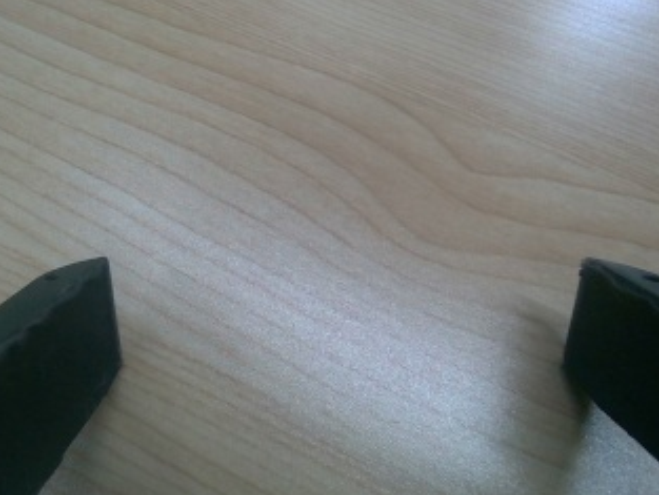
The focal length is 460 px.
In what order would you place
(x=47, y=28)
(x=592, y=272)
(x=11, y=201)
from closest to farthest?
(x=592, y=272) → (x=11, y=201) → (x=47, y=28)

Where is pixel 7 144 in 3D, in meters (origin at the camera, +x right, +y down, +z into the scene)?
(-0.086, -0.028, 0.116)

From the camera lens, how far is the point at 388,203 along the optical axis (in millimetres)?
114

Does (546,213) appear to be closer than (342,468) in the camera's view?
No

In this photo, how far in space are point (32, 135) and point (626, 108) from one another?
163 mm

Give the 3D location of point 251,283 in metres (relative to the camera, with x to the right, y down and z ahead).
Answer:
(-0.018, 0.008, 0.103)

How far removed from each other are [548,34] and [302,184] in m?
0.094

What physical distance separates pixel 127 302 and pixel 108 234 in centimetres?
1.8

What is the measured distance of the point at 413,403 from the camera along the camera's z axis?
94mm

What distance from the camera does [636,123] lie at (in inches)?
5.13

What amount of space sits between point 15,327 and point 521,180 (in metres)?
0.113

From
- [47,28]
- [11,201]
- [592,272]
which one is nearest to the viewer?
[592,272]

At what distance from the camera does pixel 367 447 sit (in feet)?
0.295

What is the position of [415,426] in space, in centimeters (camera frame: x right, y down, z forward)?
(1.7, 3.6, 9.2)

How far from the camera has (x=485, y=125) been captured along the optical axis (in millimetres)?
127

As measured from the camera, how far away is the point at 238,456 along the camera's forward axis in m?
0.088

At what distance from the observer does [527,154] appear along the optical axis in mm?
124

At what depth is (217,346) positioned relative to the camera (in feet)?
0.316

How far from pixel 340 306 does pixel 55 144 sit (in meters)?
0.087

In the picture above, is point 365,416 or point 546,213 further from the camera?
point 546,213

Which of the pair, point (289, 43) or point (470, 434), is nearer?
point (470, 434)

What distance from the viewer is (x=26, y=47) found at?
13.2 centimetres
